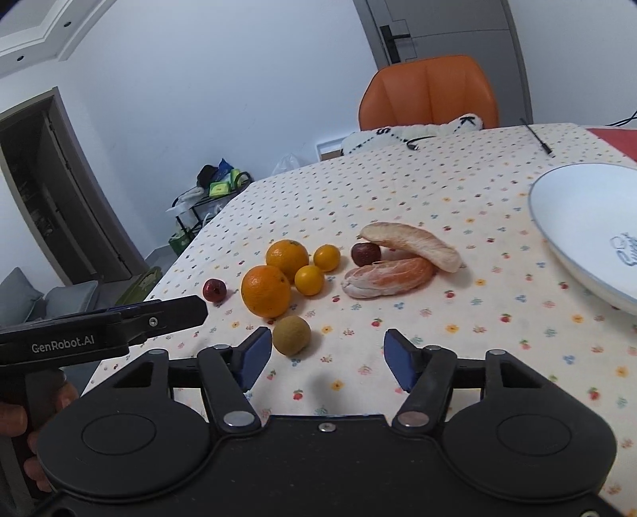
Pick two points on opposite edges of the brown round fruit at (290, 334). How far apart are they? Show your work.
Actual size: about 2.6 cm
Opposite edges: (279, 319), (302, 350)
Size in pixels = sqrt((302 - 279)^2 + (350 - 319)^2) = 39 px
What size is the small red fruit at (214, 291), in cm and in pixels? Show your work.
Actual size: about 2.5 cm
Opposite edges: (209, 302), (220, 279)
Size in pixels = sqrt((220 - 209)^2 + (302 - 279)^2) = 25 px
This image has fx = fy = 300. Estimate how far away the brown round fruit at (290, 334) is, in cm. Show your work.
Depth = focal length * actual size / size in pixels = 300 * 2.6 / 39 = 20.0 cm
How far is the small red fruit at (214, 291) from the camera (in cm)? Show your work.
Depth = focal length * actual size / size in pixels = 300 * 2.5 / 25 = 30.0 cm
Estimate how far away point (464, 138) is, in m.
0.456
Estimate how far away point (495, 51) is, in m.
1.149
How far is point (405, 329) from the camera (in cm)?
18.9
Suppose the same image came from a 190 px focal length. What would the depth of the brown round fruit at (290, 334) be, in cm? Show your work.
Depth = focal length * actual size / size in pixels = 190 * 2.6 / 39 = 12.7 cm
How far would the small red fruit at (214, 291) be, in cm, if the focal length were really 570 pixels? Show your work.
Depth = focal length * actual size / size in pixels = 570 * 2.5 / 25 = 57.0 cm
